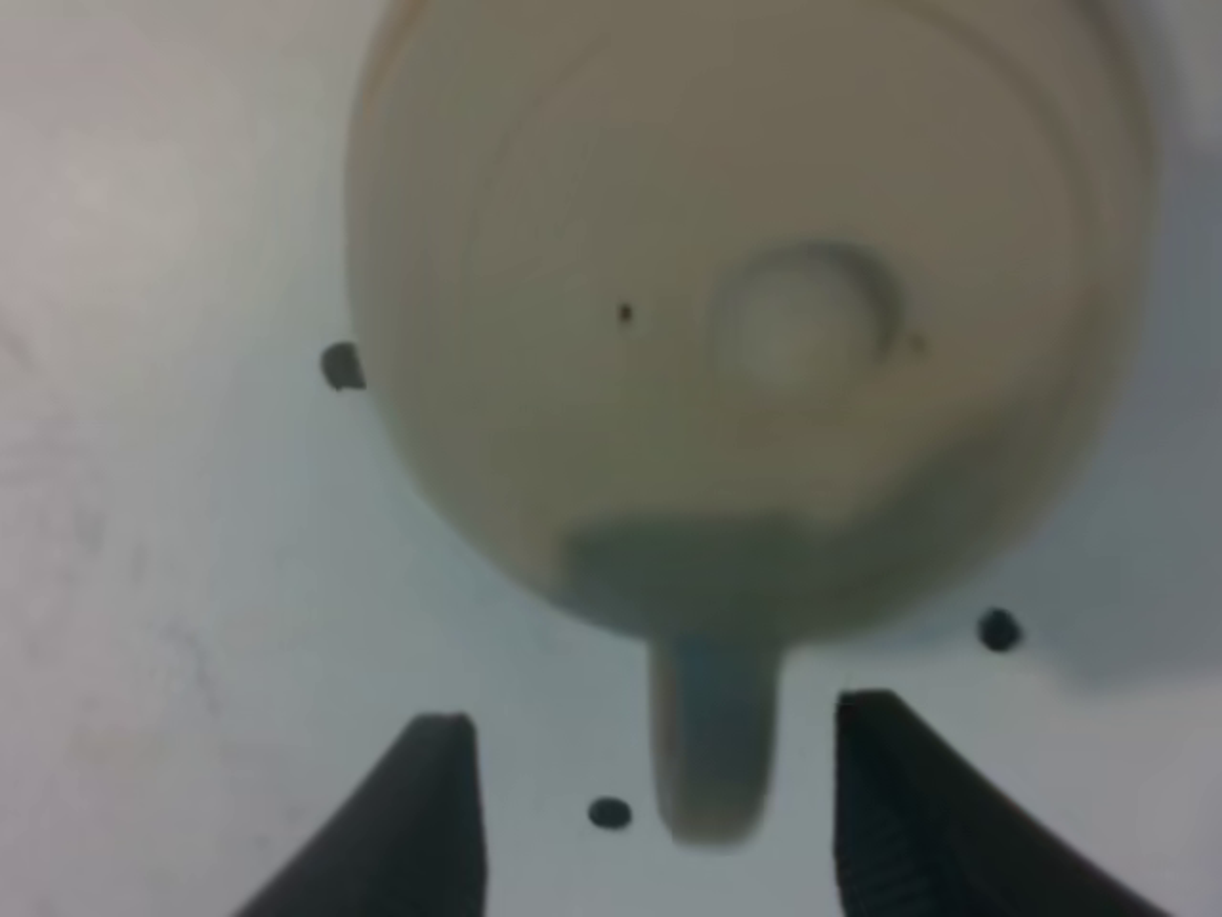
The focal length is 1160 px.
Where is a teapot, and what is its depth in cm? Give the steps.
Pixel: (743, 289)
Edges: (386, 422), (1100, 422)
Size in the image = 1100 - 386 = 714 px
True size ≈ 10.7 cm
Distance = focal length × true size / size in the image = 1160 × 10.7 / 714 = 17.4 cm
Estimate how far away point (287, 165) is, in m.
0.166
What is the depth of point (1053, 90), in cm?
16.0
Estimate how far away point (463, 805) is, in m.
0.103
